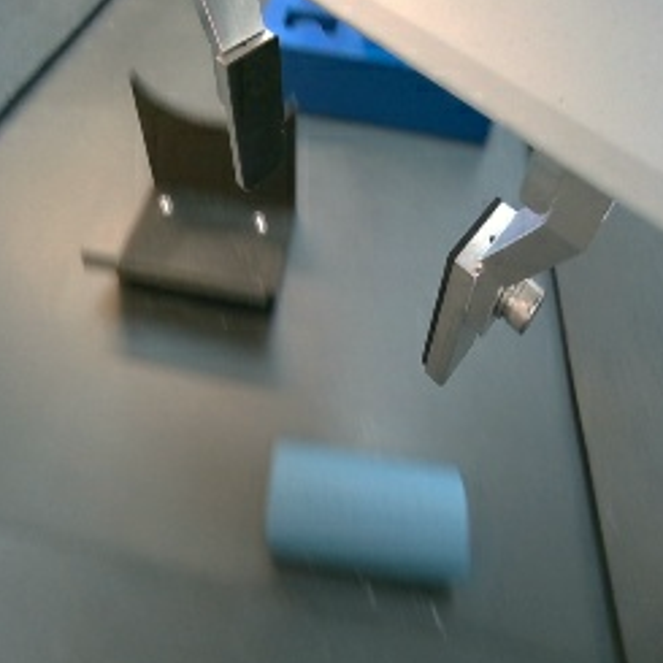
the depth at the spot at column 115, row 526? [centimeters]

22.4 cm.

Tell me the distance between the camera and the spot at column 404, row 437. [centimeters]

26.1 cm.

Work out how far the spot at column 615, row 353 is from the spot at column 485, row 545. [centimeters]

12.6 cm.

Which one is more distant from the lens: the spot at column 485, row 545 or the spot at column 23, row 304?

The spot at column 23, row 304.

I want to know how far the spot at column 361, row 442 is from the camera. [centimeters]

25.8 cm.

